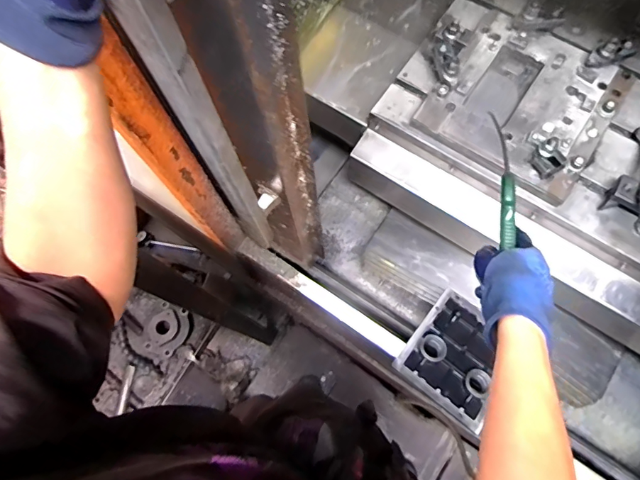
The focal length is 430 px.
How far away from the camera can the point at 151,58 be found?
304 mm

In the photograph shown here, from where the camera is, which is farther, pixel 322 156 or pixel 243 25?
pixel 322 156

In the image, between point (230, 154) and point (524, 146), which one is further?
point (524, 146)

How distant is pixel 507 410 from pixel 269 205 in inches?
16.20

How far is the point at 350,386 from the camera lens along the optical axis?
4.341 feet

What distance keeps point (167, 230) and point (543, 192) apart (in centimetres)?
133.2

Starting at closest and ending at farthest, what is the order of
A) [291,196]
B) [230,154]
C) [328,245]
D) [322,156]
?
[230,154] < [291,196] < [328,245] < [322,156]

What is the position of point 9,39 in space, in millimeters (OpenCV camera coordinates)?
(-166, -108, 231)

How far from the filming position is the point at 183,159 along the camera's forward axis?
0.650 metres

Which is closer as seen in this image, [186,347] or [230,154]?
[230,154]

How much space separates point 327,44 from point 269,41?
710 millimetres

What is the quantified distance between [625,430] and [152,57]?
125.8 cm

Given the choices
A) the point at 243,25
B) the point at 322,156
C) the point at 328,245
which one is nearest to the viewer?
the point at 243,25

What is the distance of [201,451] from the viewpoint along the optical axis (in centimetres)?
32.1

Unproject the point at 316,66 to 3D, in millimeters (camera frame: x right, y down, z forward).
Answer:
(-8, -406, 1006)

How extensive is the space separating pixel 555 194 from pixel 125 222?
765 millimetres

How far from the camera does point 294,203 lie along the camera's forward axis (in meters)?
0.671

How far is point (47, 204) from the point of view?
0.964ft

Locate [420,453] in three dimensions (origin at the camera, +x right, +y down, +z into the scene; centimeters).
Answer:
(28.5, 60.7, 122.8)

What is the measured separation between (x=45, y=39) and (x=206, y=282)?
1186mm

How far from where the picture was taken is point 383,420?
1.271 metres

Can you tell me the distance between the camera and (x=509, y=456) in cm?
35.1

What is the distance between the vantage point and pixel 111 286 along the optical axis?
338 mm
